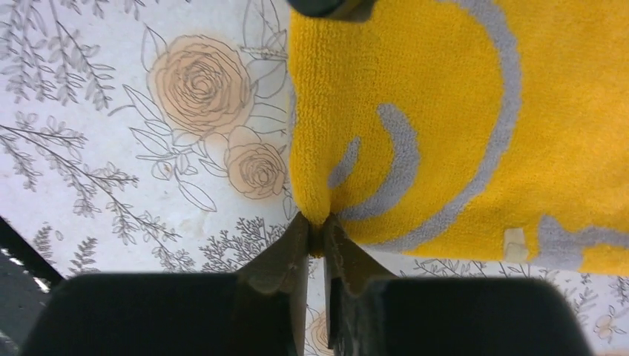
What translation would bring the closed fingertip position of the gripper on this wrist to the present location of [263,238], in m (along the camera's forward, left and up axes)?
(0.007, 0.025, -0.010)

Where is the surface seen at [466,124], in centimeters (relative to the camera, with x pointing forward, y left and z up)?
(12.8, -5.9, 2.3)

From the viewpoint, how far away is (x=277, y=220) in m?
0.15

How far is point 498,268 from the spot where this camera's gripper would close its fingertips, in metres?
0.10

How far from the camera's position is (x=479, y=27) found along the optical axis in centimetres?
11.6

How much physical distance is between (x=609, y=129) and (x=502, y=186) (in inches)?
1.83

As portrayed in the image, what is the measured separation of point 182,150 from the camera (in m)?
0.14

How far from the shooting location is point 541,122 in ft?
0.42

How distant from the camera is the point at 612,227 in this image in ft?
0.47

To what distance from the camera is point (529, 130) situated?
0.13 m

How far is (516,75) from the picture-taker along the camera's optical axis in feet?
0.40

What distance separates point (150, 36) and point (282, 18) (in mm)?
51

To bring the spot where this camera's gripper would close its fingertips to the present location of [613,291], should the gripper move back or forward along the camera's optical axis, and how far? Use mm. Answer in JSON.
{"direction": "forward", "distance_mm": 30}

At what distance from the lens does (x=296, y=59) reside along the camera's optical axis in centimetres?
11.7

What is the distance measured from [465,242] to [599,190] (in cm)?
6.2

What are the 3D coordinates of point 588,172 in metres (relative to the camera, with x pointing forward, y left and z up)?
(0.136, -0.116, 0.004)

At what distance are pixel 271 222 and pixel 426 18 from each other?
0.348 ft

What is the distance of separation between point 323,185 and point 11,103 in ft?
0.42

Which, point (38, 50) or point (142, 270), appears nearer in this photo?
point (38, 50)

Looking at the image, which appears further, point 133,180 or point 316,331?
point 316,331

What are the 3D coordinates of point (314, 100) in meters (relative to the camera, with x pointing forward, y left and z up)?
(0.117, 0.001, 0.030)

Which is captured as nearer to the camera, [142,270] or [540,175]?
[540,175]

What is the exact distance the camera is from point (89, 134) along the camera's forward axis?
134mm

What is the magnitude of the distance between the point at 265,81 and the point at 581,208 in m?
0.15

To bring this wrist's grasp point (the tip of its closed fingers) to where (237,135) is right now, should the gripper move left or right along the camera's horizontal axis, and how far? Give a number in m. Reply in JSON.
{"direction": "left", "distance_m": 0.033}
